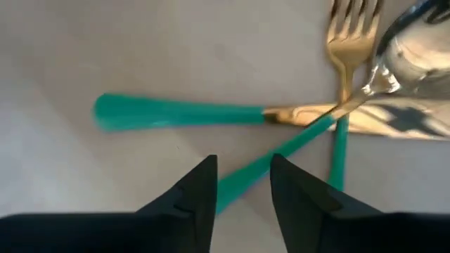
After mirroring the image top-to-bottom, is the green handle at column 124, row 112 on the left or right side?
Left

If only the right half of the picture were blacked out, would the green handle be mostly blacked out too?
No

